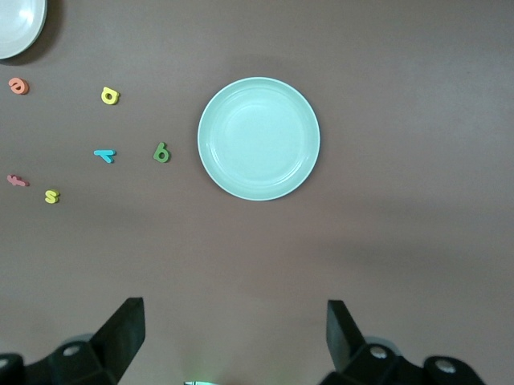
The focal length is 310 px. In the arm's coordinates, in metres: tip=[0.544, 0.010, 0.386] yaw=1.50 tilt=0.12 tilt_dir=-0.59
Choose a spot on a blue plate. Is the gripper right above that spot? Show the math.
Blue plate: pixel (259, 128)
Spot straight below the gripper: (263, 180)
Gap right in the picture ≈ -0.004 m
Gap up in the picture ≈ 0.087 m
Picture right, in the arm's axes = (cos(yaw), sin(yaw)) = (cos(1.50), sin(1.50)) = (0.071, 0.997)
Picture up, in the arm's axes = (-sin(yaw), cos(yaw)) = (-0.997, 0.071)
Move = gap right × picture right + gap up × picture up = -0.004 × (0.071, 0.997) + 0.087 × (-0.997, 0.071) = (-0.087, 0.002) m
Goal = tip + move = (0.544, 0.010) + (-0.087, 0.002) = (0.457, 0.012) m
Length of the move = √((-0.087)² + 0.002²) = 0.087 m
Lined up (within 0.02 m)? 0.087 ≥ 0.02, so no
